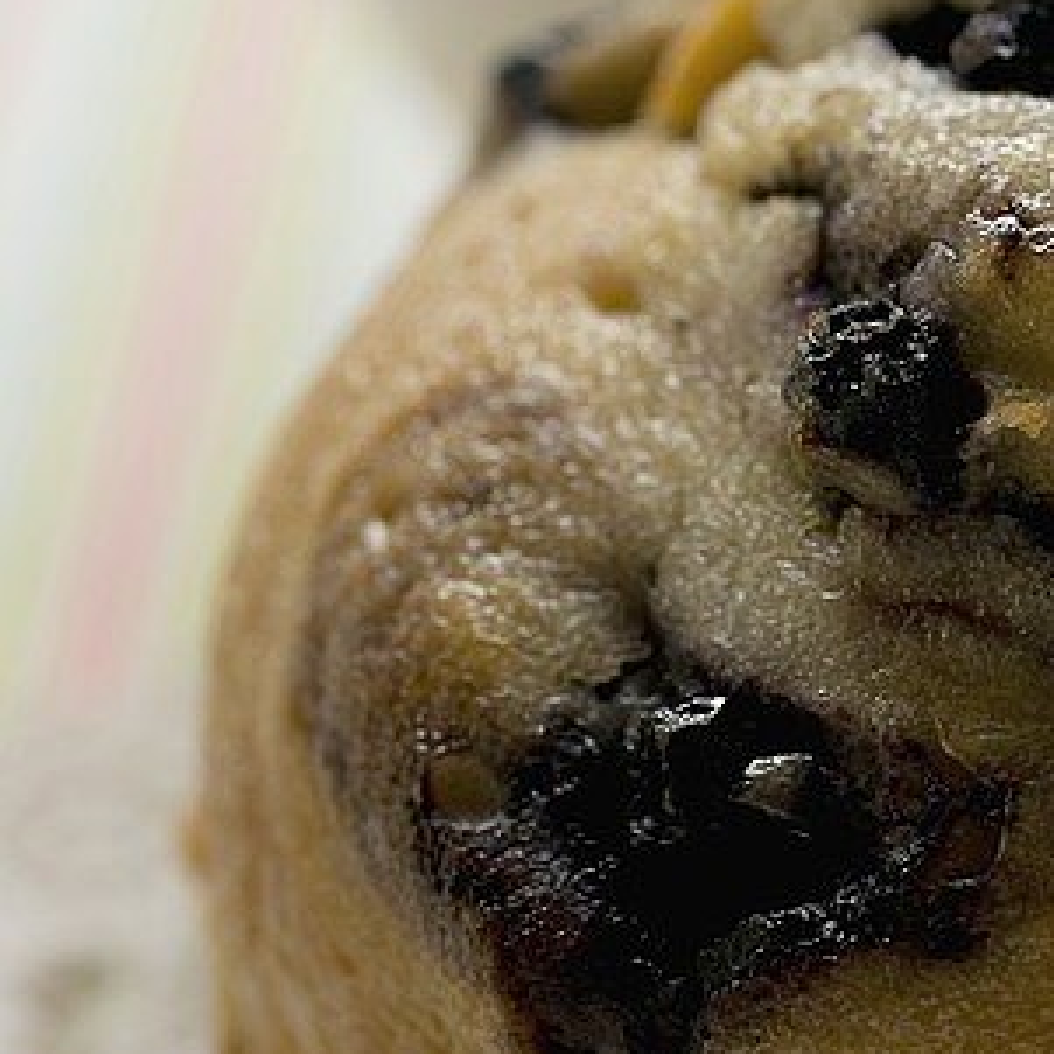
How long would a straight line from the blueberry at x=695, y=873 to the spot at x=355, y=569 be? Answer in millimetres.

roughly 18 millimetres

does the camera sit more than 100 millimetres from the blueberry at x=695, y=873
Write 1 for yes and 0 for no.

1

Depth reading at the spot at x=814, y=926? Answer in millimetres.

roughly 206 millimetres

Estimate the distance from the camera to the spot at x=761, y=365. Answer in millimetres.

roughly 217 millimetres

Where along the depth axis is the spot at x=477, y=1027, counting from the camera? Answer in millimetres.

roughly 211 millimetres

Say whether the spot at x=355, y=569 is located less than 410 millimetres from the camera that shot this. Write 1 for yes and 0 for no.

1

